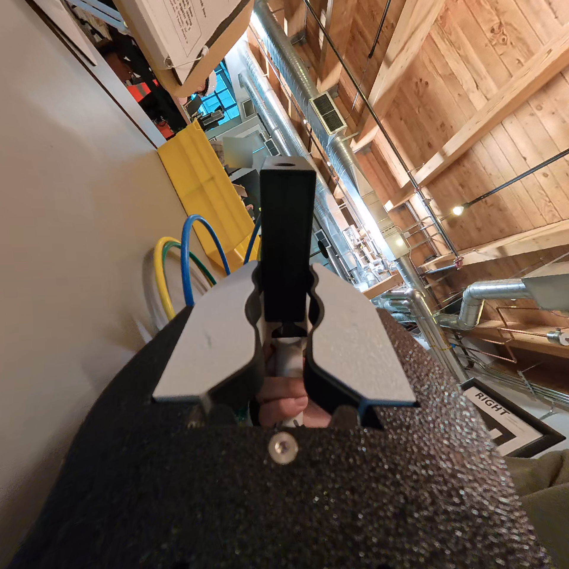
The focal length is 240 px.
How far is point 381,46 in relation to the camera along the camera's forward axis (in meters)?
3.161

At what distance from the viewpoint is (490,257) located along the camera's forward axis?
9.005 feet

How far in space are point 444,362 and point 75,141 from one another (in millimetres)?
4545

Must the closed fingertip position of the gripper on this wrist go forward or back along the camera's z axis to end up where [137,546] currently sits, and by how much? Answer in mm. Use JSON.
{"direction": "back", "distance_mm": 106}

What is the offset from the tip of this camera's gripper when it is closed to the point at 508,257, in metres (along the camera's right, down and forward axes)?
(2.818, -0.334, 2.854)

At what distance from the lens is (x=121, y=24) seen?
0.317 meters

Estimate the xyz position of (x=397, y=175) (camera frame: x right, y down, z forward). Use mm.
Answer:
(1948, -1887, 4124)

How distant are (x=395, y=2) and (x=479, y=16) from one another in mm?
1136

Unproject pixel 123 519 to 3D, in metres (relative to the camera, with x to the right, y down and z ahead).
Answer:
(-0.027, 0.039, 0.040)

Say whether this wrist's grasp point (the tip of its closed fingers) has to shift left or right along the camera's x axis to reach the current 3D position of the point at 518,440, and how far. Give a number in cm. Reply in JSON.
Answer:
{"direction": "right", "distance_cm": 56.8}

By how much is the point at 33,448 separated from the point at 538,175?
350.3 centimetres

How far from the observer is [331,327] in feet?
0.274

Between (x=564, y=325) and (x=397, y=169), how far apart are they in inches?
120.24

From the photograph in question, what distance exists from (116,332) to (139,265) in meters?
0.078

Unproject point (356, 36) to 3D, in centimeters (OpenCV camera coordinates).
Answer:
(104.0, -358.2, 345.3)

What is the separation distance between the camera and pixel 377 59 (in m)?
3.316

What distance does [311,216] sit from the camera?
111mm

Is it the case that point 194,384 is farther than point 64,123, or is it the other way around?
point 64,123

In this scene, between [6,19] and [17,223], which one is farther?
[6,19]

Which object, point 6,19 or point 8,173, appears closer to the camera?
point 8,173

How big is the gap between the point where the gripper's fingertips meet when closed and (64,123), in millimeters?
225

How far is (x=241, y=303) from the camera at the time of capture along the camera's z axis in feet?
0.308

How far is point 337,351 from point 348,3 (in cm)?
486.7

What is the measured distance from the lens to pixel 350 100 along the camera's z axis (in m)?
4.219

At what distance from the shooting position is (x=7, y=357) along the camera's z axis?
81 millimetres

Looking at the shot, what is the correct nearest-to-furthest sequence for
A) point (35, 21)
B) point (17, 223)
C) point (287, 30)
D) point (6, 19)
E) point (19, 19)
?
point (17, 223), point (6, 19), point (19, 19), point (35, 21), point (287, 30)

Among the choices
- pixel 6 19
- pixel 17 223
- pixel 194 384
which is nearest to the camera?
pixel 194 384
